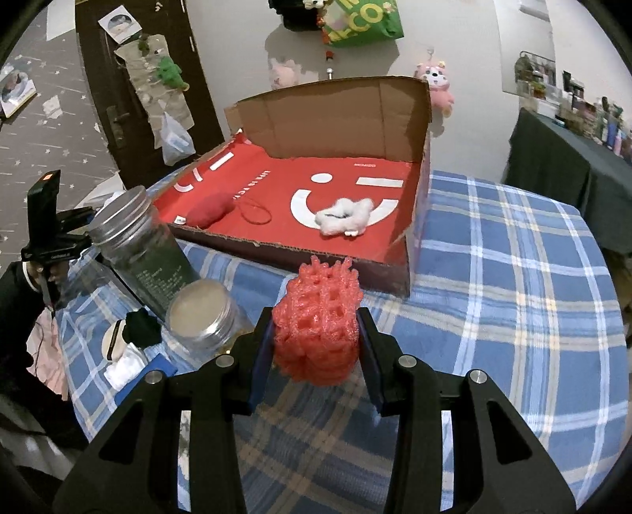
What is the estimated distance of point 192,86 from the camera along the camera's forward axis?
1197 millimetres

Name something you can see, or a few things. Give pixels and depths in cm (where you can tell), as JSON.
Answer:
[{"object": "tall dark jar", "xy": [134, 245], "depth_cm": 13.3}, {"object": "red soft pouch", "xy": [209, 209], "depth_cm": 30.5}, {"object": "short jar", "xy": [201, 316], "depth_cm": 10.7}, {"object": "white fluffy scrunchie", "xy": [343, 218], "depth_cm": 24.0}, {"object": "red foam net", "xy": [318, 324]}, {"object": "open cardboard box", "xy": [327, 114], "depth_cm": 35.4}]

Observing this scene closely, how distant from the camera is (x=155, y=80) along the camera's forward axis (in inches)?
36.46

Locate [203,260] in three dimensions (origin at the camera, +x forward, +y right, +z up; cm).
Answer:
(25.0, -12.2, -0.9)

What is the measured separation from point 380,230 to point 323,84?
0.260m

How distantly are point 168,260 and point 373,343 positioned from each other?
153mm

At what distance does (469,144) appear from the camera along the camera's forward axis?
905 millimetres

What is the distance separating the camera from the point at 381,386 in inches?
2.63

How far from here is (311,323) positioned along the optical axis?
9.4 cm

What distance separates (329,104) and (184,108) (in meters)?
1.384

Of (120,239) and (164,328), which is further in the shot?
(164,328)

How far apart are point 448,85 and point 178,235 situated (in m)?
1.103

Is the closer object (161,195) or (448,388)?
(448,388)

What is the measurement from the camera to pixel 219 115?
145.7 cm

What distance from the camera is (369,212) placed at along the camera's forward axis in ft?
0.798

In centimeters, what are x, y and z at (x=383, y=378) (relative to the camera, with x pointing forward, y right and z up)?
(6.9, 2.3, -4.1)

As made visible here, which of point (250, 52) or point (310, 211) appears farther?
point (250, 52)

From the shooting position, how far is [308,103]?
1.157 ft
